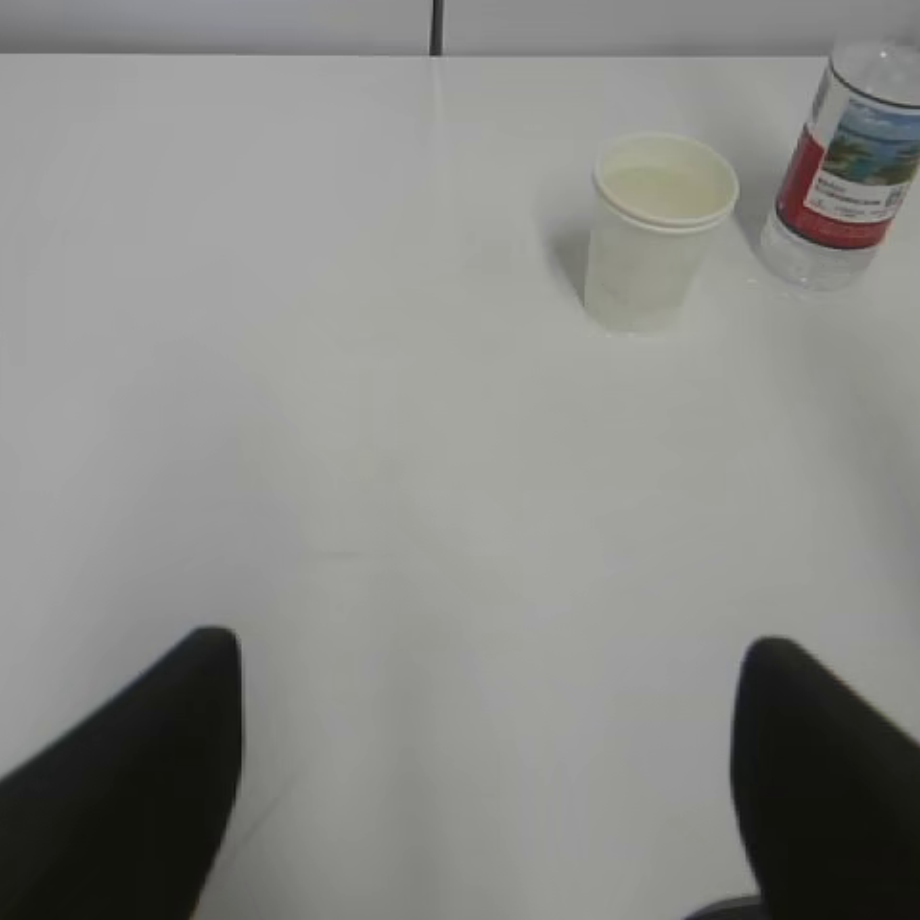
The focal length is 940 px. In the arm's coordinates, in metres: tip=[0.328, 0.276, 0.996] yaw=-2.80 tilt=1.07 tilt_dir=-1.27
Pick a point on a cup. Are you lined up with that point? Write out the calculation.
Cup: at (656, 229)
Where the gripper would land if lowered vertically: below the picture
Gap right in the picture ≈ 0.090 m
Gap up in the picture ≈ 0.304 m
Picture right, in the arm's axes = (cos(yaw), sin(yaw)) = (cos(-2.80), sin(-2.80)) = (-0.942, -0.335)
Picture up, in the arm's axes = (-sin(yaw), cos(yaw)) = (0.335, -0.942)
Move = gap right * picture right + gap up * picture up = 0.090 * (-0.942, -0.335) + 0.304 * (0.335, -0.942) = (0.017, -0.317) m
Goal = tip + move = (0.328, 0.276) + (0.017, -0.317) = (0.345, -0.041) m
Length of the move = sqrt(0.017^2 + (-0.317)^2) = 0.317 m
Lined up (within 0.02 m)? 0.317 >= 0.02, so no
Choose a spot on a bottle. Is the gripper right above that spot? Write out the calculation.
Bottle: at (859, 171)
Where the gripper would land if lowered vertically: below the picture
Gap right in the picture ≈ 0.197 m
Gap up in the picture ≈ 0.354 m
Picture right, in the arm's axes = (cos(yaw), sin(yaw)) = (cos(-2.80), sin(-2.80)) = (-0.942, -0.335)
Picture up, in the arm's axes = (-sin(yaw), cos(yaw)) = (0.335, -0.942)
Move = gap right * picture right + gap up * picture up = 0.197 * (-0.942, -0.335) + 0.354 * (0.335, -0.942) = (-0.067, -0.399) m
Goal = tip + move = (0.328, 0.276) + (-0.067, -0.399) = (0.261, -0.123) m
Length of the move = sqrt((-0.067)^2 + (-0.399)^2) = 0.405 m
Lined up (within 0.02 m)? 0.405 >= 0.02, so no
